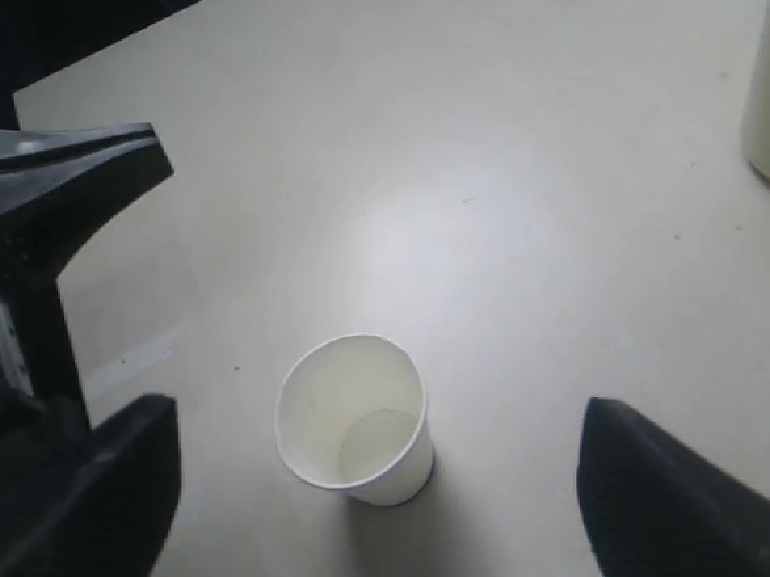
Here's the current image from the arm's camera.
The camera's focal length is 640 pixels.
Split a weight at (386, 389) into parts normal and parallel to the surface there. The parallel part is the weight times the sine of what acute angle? Approx. 88°.
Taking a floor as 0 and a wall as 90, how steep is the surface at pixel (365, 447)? Approx. 2°.
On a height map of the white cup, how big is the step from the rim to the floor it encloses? Approx. 8.0 centimetres.
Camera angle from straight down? Approx. 34°.
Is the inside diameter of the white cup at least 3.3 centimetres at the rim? Yes.
